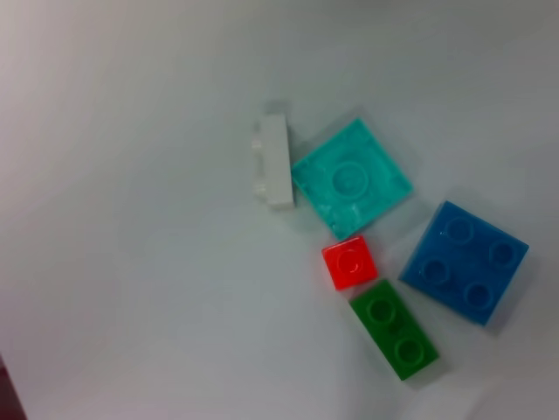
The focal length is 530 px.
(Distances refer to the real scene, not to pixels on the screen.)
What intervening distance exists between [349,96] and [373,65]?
0.015 metres

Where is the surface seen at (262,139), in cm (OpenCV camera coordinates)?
(-0.8, -2.6, 18.8)

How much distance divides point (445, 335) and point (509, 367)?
2.4cm

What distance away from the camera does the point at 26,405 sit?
19.4 cm

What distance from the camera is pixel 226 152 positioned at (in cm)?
19.9

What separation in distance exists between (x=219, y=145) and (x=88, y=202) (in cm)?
5.4

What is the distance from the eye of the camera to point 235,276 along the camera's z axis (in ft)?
0.636

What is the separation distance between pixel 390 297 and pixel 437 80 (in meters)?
0.081

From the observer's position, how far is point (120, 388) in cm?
19.2

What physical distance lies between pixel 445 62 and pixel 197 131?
95mm

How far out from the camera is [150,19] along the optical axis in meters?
0.206

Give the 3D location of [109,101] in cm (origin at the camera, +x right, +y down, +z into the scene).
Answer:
(-6.7, -4.3, 20.4)

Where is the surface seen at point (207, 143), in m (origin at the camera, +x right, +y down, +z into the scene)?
(-0.029, -0.026, 0.200)

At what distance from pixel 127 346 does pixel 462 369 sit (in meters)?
0.119

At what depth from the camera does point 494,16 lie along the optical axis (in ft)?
0.646

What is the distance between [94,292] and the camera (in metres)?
0.197

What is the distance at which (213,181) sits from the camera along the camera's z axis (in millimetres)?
198

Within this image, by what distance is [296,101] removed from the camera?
0.653 ft
